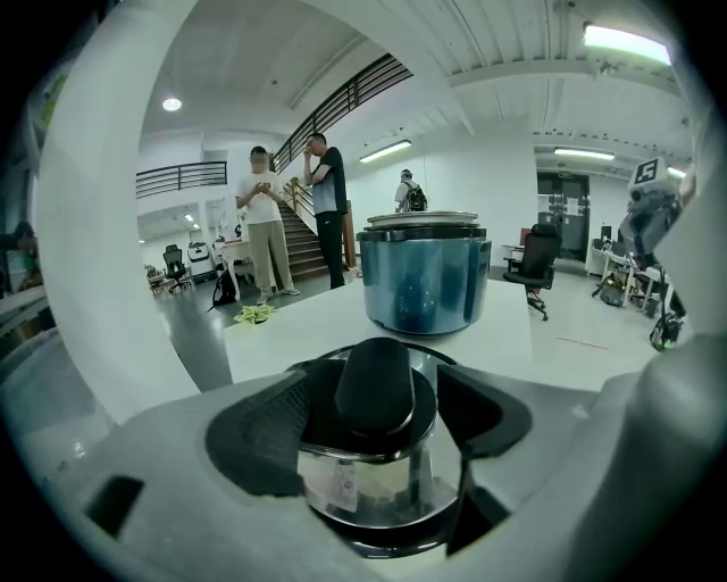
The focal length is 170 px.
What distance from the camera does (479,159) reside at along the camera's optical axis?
7.115 ft

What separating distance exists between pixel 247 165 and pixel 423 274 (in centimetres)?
679.7

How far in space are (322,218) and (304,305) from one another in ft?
4.156

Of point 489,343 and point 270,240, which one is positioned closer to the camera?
point 489,343

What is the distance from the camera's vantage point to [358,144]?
2.998 m

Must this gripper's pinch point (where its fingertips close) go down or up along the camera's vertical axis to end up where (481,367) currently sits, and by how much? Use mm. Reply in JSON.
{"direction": "down", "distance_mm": 69}

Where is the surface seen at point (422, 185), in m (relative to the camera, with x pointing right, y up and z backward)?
(1.056, 2.016, -3.018)

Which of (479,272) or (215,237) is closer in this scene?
(479,272)

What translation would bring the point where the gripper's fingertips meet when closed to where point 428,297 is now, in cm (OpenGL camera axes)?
(8.2, 3.9, -13.8)

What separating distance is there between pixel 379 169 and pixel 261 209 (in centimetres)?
302.6

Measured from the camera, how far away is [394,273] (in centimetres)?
25.9

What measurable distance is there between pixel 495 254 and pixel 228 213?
5.520 meters

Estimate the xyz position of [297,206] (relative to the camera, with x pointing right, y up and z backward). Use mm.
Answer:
(-1876, 2142, -4068)

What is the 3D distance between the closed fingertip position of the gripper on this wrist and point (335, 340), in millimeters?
218

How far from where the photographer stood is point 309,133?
3145 mm

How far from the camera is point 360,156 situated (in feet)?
11.510

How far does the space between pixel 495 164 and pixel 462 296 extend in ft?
10.860

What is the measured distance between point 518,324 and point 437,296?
250 mm

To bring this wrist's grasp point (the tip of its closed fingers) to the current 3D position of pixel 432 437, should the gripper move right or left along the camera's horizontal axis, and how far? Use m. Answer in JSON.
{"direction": "right", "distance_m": 0.059}

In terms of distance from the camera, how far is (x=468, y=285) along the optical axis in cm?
23.6

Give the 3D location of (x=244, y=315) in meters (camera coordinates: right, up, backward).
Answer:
(-0.282, -0.063, -0.339)

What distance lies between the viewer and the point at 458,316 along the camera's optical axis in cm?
25.0

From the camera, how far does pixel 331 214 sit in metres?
1.496

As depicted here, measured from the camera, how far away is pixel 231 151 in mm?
3607

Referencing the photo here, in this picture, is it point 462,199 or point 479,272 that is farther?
point 462,199

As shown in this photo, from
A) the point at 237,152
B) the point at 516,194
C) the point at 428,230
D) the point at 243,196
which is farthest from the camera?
the point at 237,152

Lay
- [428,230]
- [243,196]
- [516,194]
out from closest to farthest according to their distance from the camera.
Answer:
[428,230] → [243,196] → [516,194]
